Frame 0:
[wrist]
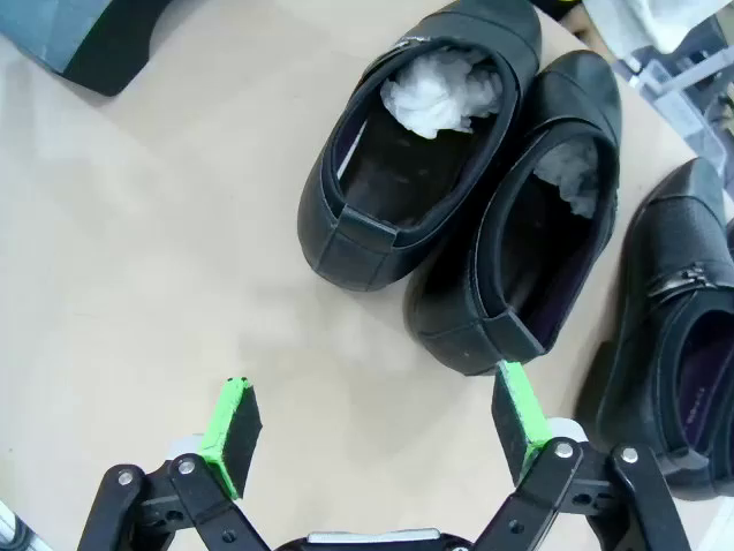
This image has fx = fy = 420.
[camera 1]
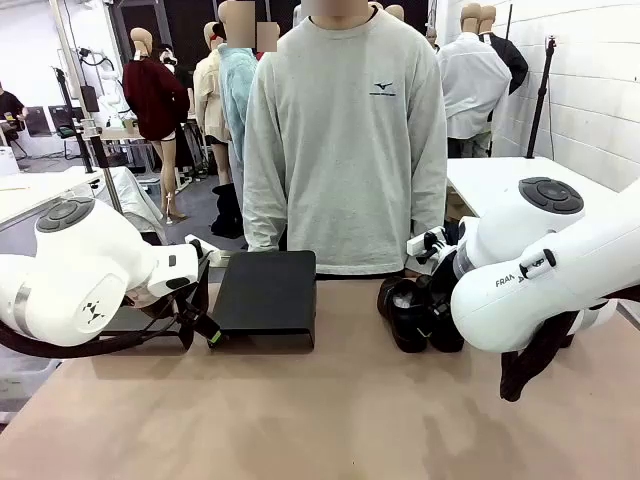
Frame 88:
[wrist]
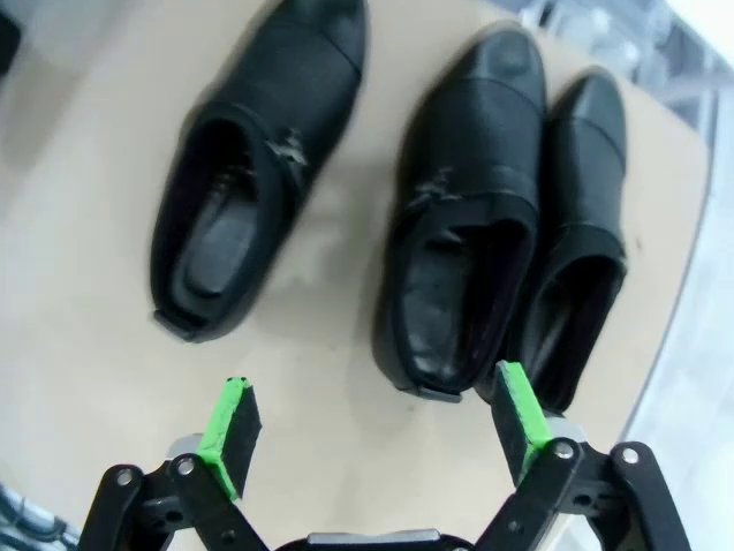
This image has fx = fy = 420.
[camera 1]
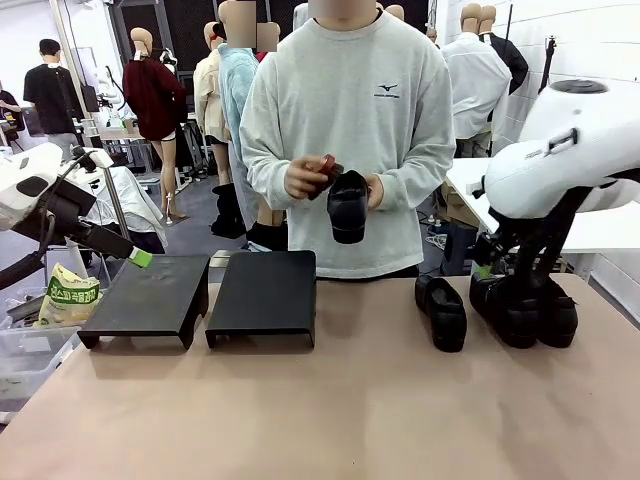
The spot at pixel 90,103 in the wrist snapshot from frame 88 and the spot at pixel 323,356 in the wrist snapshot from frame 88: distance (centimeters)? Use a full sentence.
The spot at pixel 323,356 in the wrist snapshot from frame 88 lies at a distance from the spot at pixel 90,103 in the wrist snapshot from frame 88 of about 28.1 cm.
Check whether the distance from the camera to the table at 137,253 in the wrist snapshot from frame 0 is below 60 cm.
Yes
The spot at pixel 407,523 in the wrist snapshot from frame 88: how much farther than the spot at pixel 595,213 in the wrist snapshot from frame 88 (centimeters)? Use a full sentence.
Along the depth axis, the spot at pixel 407,523 in the wrist snapshot from frame 88 lies beyond the spot at pixel 595,213 in the wrist snapshot from frame 88 by 10.9 cm.
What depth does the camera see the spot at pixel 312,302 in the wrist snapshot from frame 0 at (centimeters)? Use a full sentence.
The z-distance from the camera to the spot at pixel 312,302 in the wrist snapshot from frame 0 is 25.1 cm.
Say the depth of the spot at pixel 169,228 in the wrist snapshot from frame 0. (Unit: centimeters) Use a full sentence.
The estimated depth of the spot at pixel 169,228 in the wrist snapshot from frame 0 from the camera is 24.4 cm.
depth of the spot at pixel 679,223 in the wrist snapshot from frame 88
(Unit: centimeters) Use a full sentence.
The range from the camera to the spot at pixel 679,223 in the wrist snapshot from frame 88 is 32.8 cm.
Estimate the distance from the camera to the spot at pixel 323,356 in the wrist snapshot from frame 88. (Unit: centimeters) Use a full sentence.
Relative to the camera, the spot at pixel 323,356 in the wrist snapshot from frame 88 sits at a depth of 31.1 cm.
